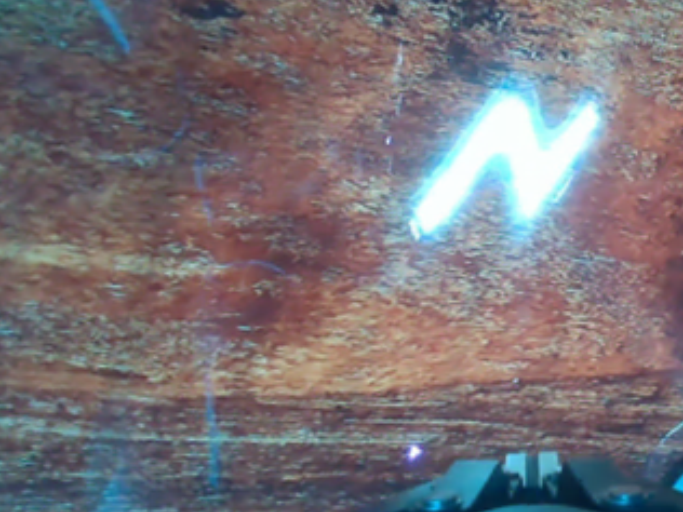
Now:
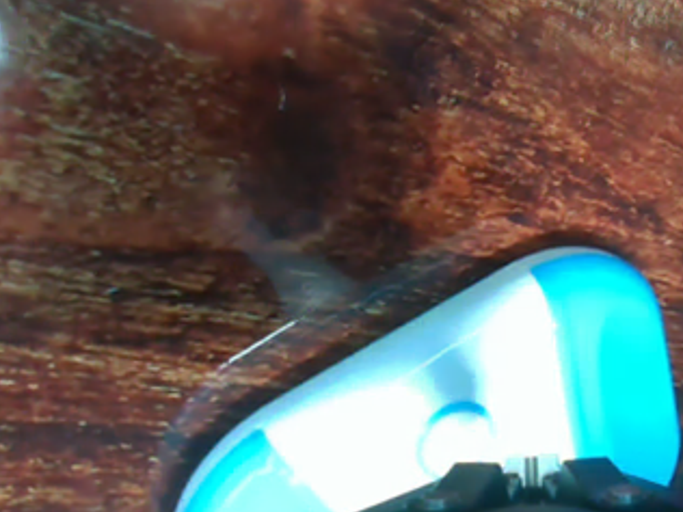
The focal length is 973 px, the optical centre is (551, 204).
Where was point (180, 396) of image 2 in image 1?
[645, 460]
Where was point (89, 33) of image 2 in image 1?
[586, 266]
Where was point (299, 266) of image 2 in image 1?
out of view
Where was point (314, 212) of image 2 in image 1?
out of view
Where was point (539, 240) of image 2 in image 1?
out of view
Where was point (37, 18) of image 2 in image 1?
[561, 264]
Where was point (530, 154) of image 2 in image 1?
out of view
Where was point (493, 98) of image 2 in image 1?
out of view
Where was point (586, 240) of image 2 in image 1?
out of view
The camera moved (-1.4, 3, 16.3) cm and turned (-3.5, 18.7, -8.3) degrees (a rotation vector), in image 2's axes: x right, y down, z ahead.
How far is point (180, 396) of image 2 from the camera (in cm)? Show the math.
In image 1: (645, 460)
Lens distortion: small
Corrected for the turn = (645, 460) rotated by (3.5, -18.7, 8.3) degrees = (290, 391)
Parallax in x = 290 - 180 = 110 px
Pixels from centre = 290 - 551 = -261 px
Depth = (focal length × move right - pixels from centre × move ahead) / parallax = (973 × (-1.4) - (-261) × 16.3) / 110 = (-1362.2 - (-4254.3)) / 110 = 2892.1 / 110 = 26.3 cm
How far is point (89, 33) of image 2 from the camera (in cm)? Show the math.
In image 1: (586, 266)
Lens distortion: small
Corrected for the turn = (586, 266) rotated by (3.5, -18.7, 8.3) degrees = (256, 188)
Parallax in x = 256 - 89 = 167 px
Pixels from centre = 256 - 551 = -295 px
Depth = (focal length × move right - pixels from centre × move ahead) / parallax = (973 × (-1.4) - (-295) × 16.3) / 167 = (-1362.2 - (-4808.5)) / 167 = 3446.3 / 167 = 20.6 cm
